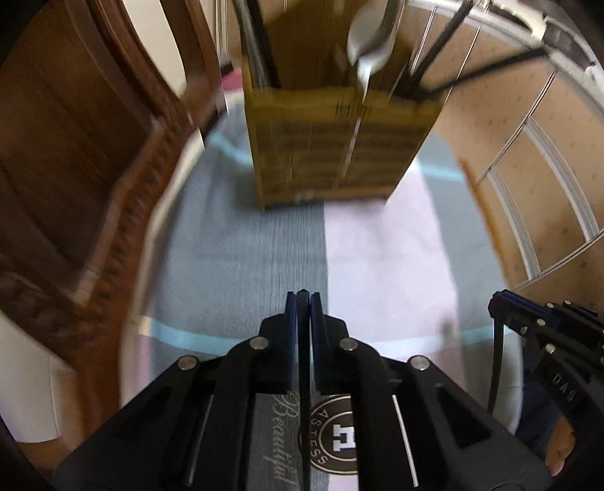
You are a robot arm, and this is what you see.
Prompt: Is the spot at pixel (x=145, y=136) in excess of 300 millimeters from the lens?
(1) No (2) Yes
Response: (1)

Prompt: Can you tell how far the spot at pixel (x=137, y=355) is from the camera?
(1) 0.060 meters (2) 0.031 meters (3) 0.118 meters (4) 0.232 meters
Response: (3)

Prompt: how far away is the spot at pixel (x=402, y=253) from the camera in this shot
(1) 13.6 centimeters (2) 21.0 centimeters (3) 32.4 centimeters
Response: (2)

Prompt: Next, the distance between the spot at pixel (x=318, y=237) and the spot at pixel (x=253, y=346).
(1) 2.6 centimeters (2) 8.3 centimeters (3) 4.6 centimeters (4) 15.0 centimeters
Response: (4)

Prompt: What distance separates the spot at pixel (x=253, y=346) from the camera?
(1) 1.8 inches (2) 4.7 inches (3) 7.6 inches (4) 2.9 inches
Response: (4)

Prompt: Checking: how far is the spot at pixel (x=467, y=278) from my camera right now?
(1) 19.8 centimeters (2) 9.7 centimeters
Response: (1)

